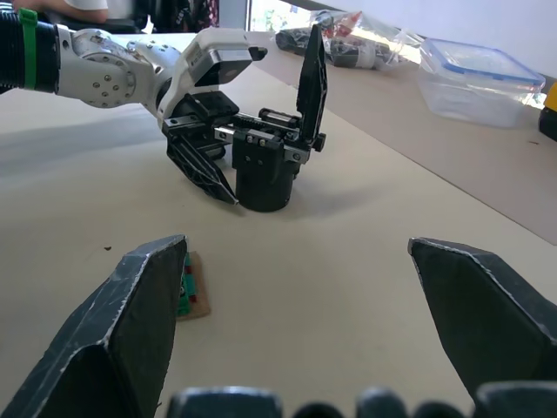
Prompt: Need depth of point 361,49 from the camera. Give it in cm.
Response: 64.7 centimetres.

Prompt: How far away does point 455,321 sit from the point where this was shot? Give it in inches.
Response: 3.2 inches.

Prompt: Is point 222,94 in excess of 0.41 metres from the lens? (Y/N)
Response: N.

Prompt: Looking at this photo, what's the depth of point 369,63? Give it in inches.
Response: 25.7 inches.

